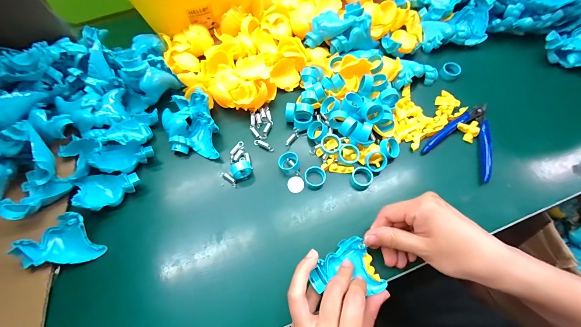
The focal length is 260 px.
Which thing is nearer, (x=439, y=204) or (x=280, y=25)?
(x=439, y=204)

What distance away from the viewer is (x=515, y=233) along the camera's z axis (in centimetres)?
46.8

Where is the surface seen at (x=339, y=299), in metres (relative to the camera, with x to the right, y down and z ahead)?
(0.044, 0.121, 0.233)

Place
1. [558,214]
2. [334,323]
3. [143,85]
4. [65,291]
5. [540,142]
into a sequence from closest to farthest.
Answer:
[334,323] < [65,291] < [143,85] < [540,142] < [558,214]

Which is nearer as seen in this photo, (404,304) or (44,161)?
(44,161)

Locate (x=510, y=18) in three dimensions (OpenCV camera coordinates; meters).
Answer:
(0.319, -0.210, 0.378)

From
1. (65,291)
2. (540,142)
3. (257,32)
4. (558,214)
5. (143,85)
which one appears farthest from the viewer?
(558,214)

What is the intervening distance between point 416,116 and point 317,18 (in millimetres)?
206

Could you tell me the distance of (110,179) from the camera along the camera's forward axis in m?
0.33

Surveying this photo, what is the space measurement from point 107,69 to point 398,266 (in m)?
0.45

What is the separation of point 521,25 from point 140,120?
1.889ft

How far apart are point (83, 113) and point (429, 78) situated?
0.47 m

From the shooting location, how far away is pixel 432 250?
0.23 metres

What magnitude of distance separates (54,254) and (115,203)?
0.07 metres

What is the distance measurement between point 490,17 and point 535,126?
20.3cm

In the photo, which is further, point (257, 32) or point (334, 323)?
point (257, 32)

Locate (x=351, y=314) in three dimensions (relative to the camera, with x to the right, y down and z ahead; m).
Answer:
(0.052, 0.129, 0.222)

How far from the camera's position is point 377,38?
1.321ft

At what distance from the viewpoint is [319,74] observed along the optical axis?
37.0cm

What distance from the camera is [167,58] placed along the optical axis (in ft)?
1.27

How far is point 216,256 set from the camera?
292 millimetres

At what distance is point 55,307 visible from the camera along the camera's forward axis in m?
0.27

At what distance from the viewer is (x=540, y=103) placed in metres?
0.43
